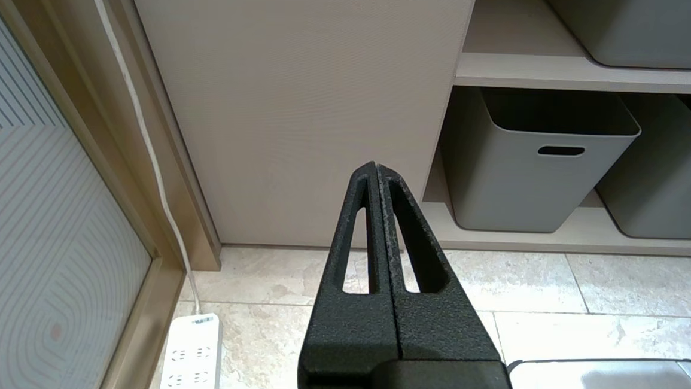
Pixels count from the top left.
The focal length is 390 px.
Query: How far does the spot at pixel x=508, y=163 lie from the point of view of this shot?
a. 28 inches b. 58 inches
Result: a
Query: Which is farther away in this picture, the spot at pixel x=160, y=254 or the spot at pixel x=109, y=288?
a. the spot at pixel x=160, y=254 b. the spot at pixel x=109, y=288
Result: a
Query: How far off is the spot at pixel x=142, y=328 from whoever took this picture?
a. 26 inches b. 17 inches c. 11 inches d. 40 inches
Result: a
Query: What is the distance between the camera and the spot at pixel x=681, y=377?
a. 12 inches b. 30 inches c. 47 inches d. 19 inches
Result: d
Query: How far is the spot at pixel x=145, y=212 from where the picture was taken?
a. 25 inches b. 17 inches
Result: a
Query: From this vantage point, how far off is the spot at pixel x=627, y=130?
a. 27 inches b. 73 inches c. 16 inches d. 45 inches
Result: a
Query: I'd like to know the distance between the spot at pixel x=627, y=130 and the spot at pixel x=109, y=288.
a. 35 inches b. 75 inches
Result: a
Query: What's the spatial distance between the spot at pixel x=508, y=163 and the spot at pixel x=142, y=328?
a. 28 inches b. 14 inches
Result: a
